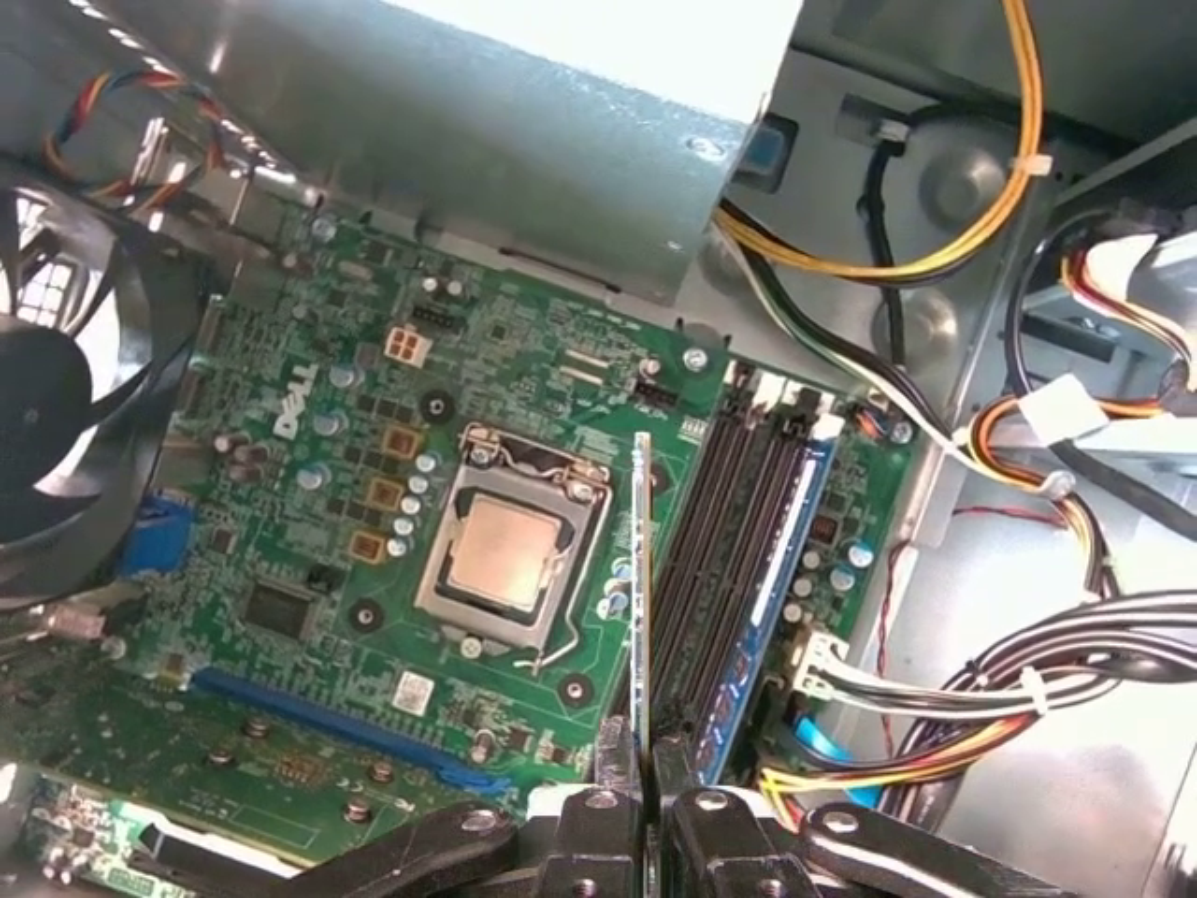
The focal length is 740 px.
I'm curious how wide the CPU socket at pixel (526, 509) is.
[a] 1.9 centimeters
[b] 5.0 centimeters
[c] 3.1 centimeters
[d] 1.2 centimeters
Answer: b
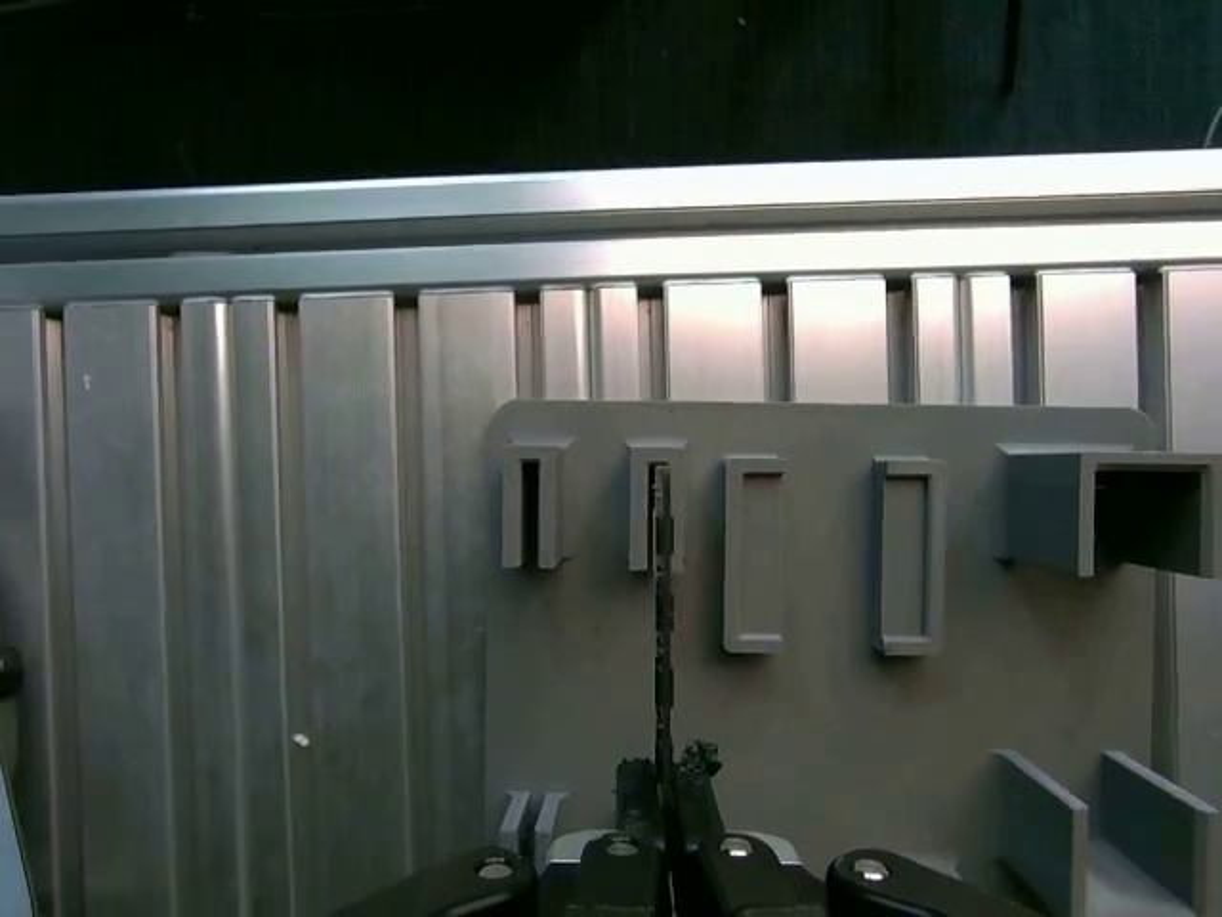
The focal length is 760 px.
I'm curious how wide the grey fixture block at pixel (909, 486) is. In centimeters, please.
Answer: 2.0 centimeters
